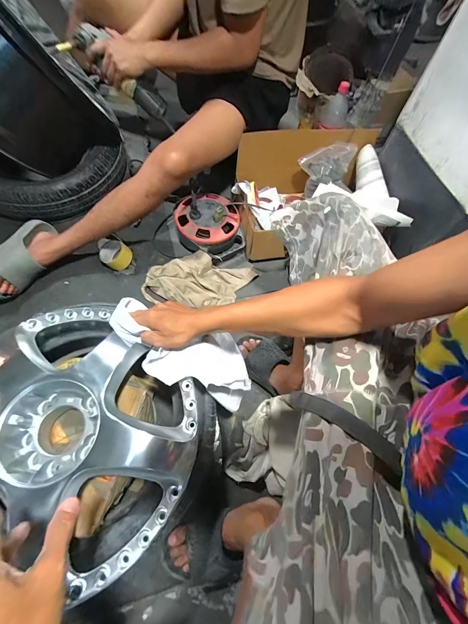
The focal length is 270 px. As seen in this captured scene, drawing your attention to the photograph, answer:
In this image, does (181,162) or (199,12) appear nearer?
(181,162)

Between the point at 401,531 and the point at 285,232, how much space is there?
46.6cm

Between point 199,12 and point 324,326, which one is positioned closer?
point 324,326

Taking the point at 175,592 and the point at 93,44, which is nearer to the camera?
the point at 175,592

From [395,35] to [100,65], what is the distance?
29.29 inches

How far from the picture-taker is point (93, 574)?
1.238 feet

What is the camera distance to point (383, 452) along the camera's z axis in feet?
1.002

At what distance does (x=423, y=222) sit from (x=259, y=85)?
599 millimetres

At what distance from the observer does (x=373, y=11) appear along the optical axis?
665mm

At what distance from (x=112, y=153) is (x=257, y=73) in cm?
53.2

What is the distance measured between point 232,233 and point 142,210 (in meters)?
0.281

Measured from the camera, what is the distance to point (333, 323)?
0.368 metres

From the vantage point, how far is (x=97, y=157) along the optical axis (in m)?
0.877

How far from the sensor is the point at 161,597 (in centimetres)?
54.1

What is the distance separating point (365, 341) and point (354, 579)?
0.265 metres

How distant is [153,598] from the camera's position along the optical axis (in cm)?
53.8

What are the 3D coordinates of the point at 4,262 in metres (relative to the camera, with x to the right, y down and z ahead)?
(-0.606, -0.130, 0.715)

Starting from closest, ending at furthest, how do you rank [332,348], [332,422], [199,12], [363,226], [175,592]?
[332,422]
[332,348]
[363,226]
[175,592]
[199,12]

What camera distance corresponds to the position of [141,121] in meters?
1.177

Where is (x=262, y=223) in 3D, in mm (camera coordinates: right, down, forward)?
(83, -262, 800)

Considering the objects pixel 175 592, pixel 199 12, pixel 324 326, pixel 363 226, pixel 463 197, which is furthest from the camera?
pixel 199 12

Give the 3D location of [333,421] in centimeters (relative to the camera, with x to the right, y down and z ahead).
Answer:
(12.4, 13.7, 34.0)

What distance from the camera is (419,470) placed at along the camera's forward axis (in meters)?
0.224
